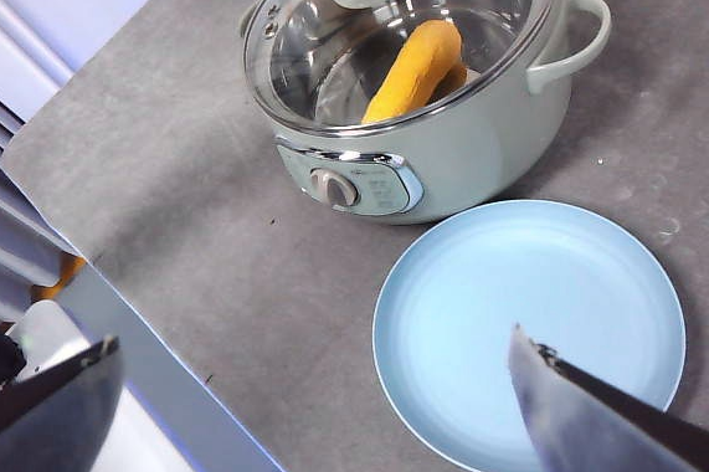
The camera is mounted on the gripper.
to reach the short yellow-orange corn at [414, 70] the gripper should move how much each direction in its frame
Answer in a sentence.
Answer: The fingertips will meet the short yellow-orange corn at [414, 70] after a gripper-frame move of 0.076 m to the right, 0.040 m up and 0.359 m forward.
